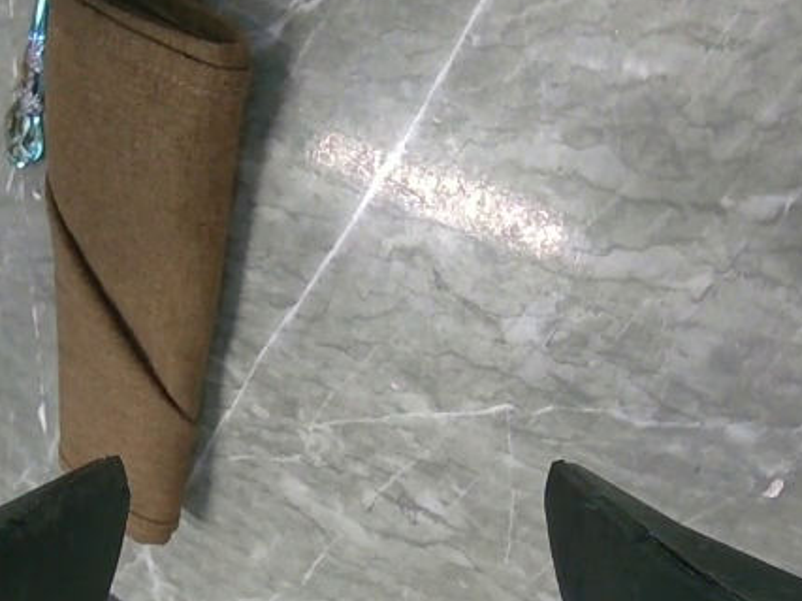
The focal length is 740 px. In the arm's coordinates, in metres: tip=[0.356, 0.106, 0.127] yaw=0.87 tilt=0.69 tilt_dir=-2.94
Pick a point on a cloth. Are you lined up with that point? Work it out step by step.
Cloth: at (145, 66)
Spot straight below the gripper: (541, 309)
Error right in the picture ≈ -0.129 m
Error up in the picture ≈ 0.069 m
Picture right, in the arm's axes = (cos(yaw), sin(yaw)) = (cos(0.87), sin(0.87)) = (0.645, 0.764)
Picture up, in the arm's axes = (-sin(yaw), cos(yaw)) = (-0.764, 0.645)
Move = error right × picture right + error up × picture up = -0.129 × (0.645, 0.764) + 0.069 × (-0.764, 0.645) = (-0.136, -0.054) m
Goal = tip + move = (0.356, 0.106) + (-0.136, -0.054) = (0.220, 0.052) m
Distance to move = √((-0.136)² + (-0.054)²) = 0.146 m
Lined up (within 0.02 m)? 0.146 ≥ 0.02, so no
